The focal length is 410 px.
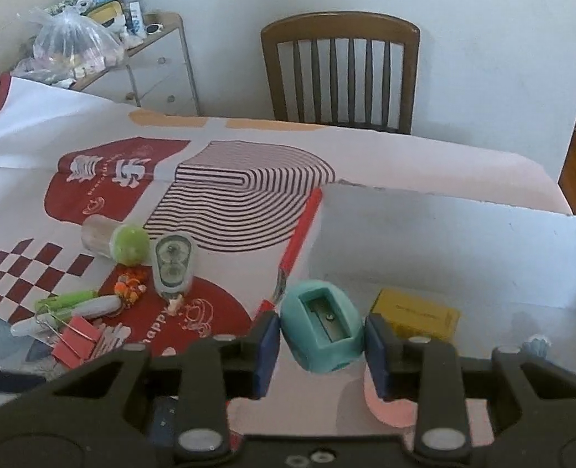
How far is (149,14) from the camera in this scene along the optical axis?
120.0 centimetres

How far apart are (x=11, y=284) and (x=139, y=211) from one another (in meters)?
0.20

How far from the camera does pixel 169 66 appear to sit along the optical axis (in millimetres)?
1212

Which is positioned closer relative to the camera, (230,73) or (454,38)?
(454,38)

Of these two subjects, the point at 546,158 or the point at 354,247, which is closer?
the point at 354,247

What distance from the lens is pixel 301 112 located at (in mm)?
1263

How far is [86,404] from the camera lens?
64 millimetres

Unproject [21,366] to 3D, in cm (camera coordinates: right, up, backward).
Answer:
(-28.5, -14.0, -35.5)

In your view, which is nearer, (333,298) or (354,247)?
(333,298)

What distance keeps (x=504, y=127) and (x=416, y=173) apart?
0.85 meters

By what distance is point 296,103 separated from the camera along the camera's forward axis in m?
1.25

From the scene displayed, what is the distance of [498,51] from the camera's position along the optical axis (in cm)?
97.7

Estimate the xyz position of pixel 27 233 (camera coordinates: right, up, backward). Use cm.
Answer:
(-37.9, -0.1, -51.3)

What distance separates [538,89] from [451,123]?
302mm

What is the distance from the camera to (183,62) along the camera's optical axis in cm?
128.5

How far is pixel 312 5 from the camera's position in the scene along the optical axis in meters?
1.07

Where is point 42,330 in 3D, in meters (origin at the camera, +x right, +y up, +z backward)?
(-0.265, -0.103, -0.379)

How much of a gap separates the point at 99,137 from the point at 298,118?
0.73 meters

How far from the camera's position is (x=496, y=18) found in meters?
0.92

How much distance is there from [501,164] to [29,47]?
1161 mm

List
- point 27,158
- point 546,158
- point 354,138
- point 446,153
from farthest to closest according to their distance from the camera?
point 546,158
point 27,158
point 354,138
point 446,153

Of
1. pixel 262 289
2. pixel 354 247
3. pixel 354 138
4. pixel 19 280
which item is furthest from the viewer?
pixel 354 138

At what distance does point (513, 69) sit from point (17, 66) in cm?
135.2
